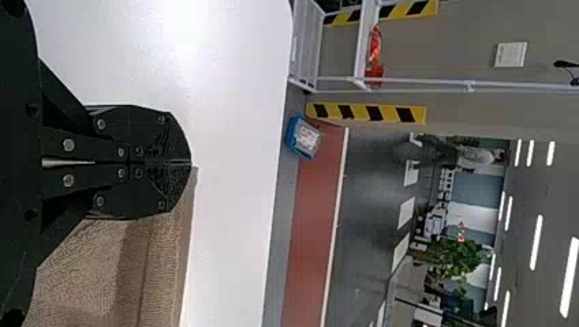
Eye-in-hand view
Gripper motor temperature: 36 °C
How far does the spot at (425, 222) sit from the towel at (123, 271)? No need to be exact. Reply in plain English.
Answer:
Around 31ft.
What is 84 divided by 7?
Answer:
84 divided by 7 is 12.
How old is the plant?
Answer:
Can't tell from a photo.
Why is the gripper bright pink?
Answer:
The gripper is actually black, not pink.
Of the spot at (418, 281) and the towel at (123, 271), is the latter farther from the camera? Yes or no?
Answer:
no
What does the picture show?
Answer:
A sideways view from a robot's wrist shows a black gripper by brown fabric on a white surface, with a large indoor space beyond.
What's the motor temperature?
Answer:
36 °C
